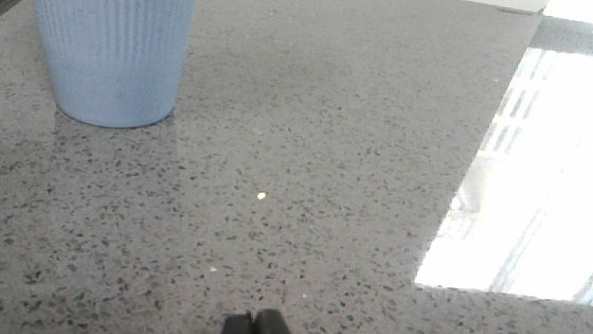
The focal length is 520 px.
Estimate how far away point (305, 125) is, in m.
0.27
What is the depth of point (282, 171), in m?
0.23
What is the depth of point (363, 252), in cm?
19.3
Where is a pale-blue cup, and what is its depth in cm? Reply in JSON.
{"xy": [113, 36], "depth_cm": 20.5}
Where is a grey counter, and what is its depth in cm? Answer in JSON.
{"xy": [339, 233], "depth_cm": 20.0}
